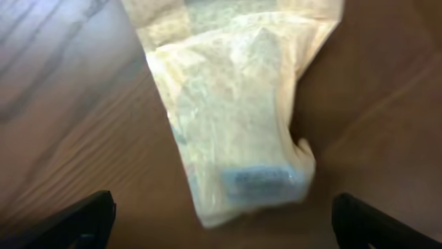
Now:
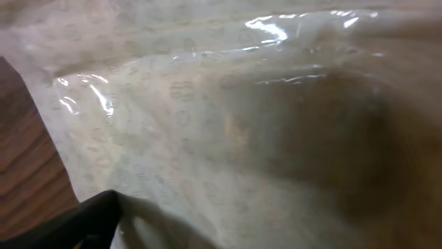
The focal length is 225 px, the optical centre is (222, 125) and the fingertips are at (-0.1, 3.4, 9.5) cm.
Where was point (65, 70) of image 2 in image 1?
[163, 43]
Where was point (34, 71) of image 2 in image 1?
[149, 45]
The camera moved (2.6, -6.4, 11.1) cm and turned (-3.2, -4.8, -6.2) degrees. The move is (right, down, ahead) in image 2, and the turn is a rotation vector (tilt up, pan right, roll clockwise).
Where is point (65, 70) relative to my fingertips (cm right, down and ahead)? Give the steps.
In image 1: (163, 43)
Lens distortion: small
Without the rotation = (163, 43) rotated by (3.2, 4.8, 6.2) degrees = (191, 25)
Shift in x = 191 - 65 = 126 px
Pixels from centre = 191 - 222 = -31 px
Depth = (focal length · move right - pixels from centre · move ahead) / shift = (225 · 2.6 - (-31) · 11.1) / 126 = (585 - (-344.1)) / 126 = 929.1 / 126 = 7.4 cm
Right of the camera = (x - centre x) · depth / focal length = (65 - 222) · 7.4 / 225 = -5.2 cm
Down from the camera = (y - centre y) · depth / focal length = (70 - 125) · 7.4 / 225 = -1.8 cm
From the fingertips = (right, down, depth) - fingertips = (-5.2, -1.8, 7.4) - (-0.1, 3.4, 9.5) = (-5.1, -5.2, -2.1) cm
Is that point where the fingertips would close? no
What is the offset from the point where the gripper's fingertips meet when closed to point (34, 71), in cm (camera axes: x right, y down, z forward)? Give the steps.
In image 1: (149, 45)
Lens distortion: small
Without the rotation = (149, 45) rotated by (3.2, 4.8, 6.2) degrees = (178, 26)
Shift in x = 178 - 34 = 144 px
Pixels from centre = 178 - 222 = -44 px
Depth = (focal length · move right - pixels from centre · move ahead) / shift = (225 · 2.6 - (-44) · 11.1) / 144 = (585 - (-488.4)) / 144 = 1073.4 / 144 = 7.5 cm
Right of the camera = (x - centre x) · depth / focal length = (34 - 222) · 7.5 / 225 = -6.3 cm
Down from the camera = (y - centre y) · depth / focal length = (71 - 125) · 7.5 / 225 = -1.8 cm
From the fingertips = (right, down, depth) - fingertips = (-6.3, -1.8, 7.5) - (-0.1, 3.4, 9.5) = (-6.2, -5.2, -2.0) cm
Is that point where the fingertips would close? no
